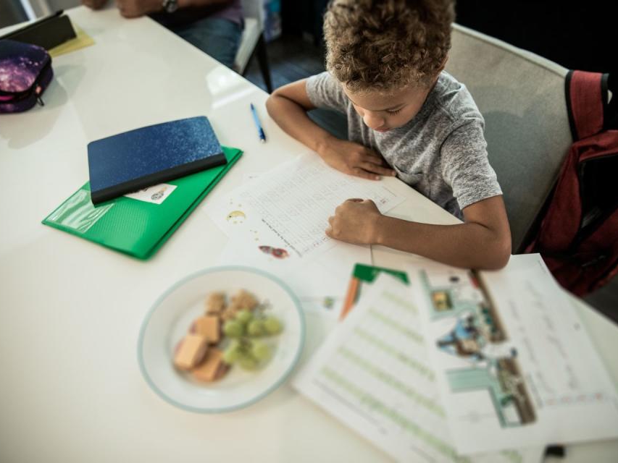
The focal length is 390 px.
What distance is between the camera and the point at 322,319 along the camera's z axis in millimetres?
595

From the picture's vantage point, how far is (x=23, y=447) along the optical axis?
1.72 ft

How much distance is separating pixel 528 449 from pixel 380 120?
0.57m

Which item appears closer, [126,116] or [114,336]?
[114,336]

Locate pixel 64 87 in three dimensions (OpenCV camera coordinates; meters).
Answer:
(-0.69, -0.41, 1.10)

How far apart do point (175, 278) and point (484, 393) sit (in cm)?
50

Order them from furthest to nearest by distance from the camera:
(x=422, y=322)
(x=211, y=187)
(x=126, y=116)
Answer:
(x=126, y=116)
(x=211, y=187)
(x=422, y=322)

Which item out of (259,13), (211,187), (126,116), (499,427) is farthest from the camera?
(259,13)

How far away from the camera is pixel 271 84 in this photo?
220 cm

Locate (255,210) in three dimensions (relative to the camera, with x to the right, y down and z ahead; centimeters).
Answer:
(-10, -4, 76)

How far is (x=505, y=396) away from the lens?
1.63 ft

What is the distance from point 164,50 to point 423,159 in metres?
0.91

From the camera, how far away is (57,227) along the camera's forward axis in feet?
2.49

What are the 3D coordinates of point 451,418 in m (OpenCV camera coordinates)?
(0.18, 0.24, 0.49)

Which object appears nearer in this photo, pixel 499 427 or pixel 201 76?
pixel 499 427

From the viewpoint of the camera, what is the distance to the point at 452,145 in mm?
758

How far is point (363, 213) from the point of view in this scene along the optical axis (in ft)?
2.26

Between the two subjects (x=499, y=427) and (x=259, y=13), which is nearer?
(x=499, y=427)

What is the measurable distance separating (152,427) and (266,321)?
204 mm

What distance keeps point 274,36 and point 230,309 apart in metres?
2.68

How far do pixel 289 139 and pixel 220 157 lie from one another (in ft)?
0.57

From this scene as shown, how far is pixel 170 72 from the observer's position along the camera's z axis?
3.72ft

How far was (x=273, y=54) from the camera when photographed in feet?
8.76
